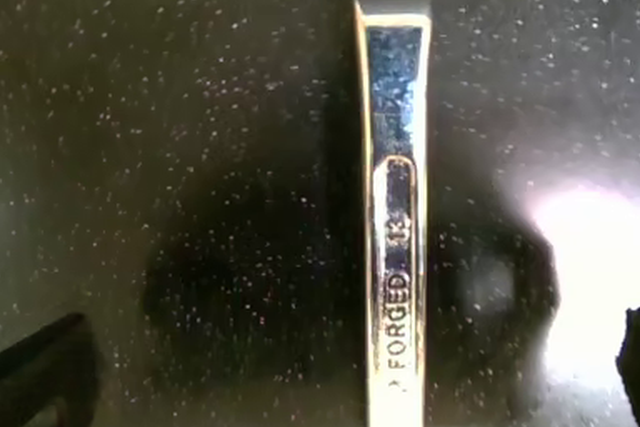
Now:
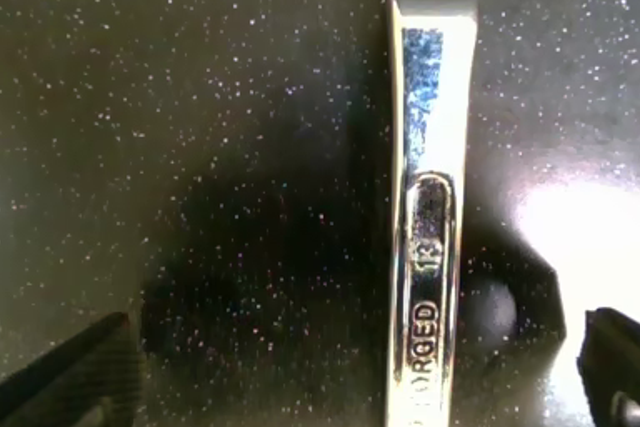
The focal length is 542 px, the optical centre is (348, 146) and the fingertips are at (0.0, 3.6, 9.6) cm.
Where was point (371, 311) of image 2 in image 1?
[352, 285]
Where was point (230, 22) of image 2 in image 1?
[215, 27]
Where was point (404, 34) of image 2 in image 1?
[367, 31]
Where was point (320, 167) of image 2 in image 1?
[301, 155]
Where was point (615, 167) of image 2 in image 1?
[573, 146]
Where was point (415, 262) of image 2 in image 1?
[386, 236]
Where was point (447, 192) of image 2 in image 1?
[411, 172]
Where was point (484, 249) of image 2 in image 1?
[453, 225]
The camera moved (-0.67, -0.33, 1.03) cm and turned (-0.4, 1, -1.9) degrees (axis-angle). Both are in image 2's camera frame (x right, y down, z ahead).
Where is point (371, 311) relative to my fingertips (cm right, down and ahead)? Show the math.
In image 1: (352, 285)
Lens distortion: small
With the camera's turn undone = (352, 285) rotated by (0.4, -1, 1.9) degrees = (338, 281)
Disparity in x = 338 - 371 = -33 px
Pixels from centre = 338 - 348 = -10 px
Depth = (focal length * move right - pixels from centre * move ahead) / disparity = (542 * (-0.67) - (-10) * 1.03) / (-33) = (-363.14 - (-10.3)) / (-33) = -352.84 / (-33) = 10.7 cm
Right of the camera = (x - centre x) * depth / focal length = (371 - 348) * 10.7 / 542 = 0.5 cm
Down from the camera = (y - centre y) * depth / focal length = (311 - 146) * 10.7 / 542 = 3.3 cm
Offset = (right, down, depth) - fingertips = (0.5, 3.3, 10.7) - (0.0, 3.6, 9.6) = (0.5, -0.3, 1.1) cm
Between the fingers? maybe
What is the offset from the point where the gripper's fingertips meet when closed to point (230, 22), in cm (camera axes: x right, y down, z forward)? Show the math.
In image 1: (215, 27)
Lens distortion: small
With the camera's turn undone = (215, 27) rotated by (0.4, -1, 1.9) degrees = (209, 18)
Disparity in x = 209 - 230 = -21 px
Pixels from centre = 209 - 348 = -139 px
Depth = (focal length * move right - pixels from centre * move ahead) / disparity = (542 * (-0.67) - (-139) * 1.03) / (-21) = (-363.14 - (-143.17)) / (-21) = -219.97 / (-21) = 10.5 cm
Right of the camera = (x - centre x) * depth / focal length = (230 - 348) * 10.5 / 542 = -2.3 cm
Down from the camera = (y - centre y) * depth / focal length = (22 - 146) * 10.5 / 542 = -2.4 cm
Offset = (right, down, depth) - fingertips = (-2.3, -2.4, 10.5) - (0.0, 3.6, 9.6) = (-2.3, -6.0, 0.9) cm
Between the fingers? no
